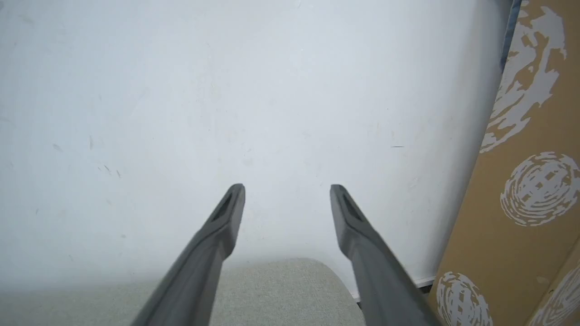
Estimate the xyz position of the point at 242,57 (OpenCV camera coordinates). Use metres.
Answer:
(-0.089, -0.200, 0.426)

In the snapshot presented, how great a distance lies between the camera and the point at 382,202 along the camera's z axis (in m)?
0.644

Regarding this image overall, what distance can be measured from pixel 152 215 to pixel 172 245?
9.4 centimetres

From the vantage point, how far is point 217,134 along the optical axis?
46.6 centimetres

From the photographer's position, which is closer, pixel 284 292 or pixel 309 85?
pixel 284 292

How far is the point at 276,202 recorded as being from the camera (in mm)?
560

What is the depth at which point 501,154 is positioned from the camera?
48.5 centimetres

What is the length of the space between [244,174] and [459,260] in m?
0.666

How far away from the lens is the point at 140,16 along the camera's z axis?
0.366m

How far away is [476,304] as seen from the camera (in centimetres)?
58.8

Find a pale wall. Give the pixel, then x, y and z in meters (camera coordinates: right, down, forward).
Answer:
(226, 90), at (-0.123, -0.140, 0.441)

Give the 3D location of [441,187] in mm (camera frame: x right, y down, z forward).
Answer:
(470, 79, 681)

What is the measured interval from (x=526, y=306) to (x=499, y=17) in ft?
2.228

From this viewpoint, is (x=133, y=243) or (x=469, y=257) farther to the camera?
(x=469, y=257)

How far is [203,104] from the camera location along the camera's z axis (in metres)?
0.439

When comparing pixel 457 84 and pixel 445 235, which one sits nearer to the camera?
pixel 457 84

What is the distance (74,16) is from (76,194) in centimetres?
32.9

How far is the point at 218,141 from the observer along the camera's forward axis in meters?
0.472
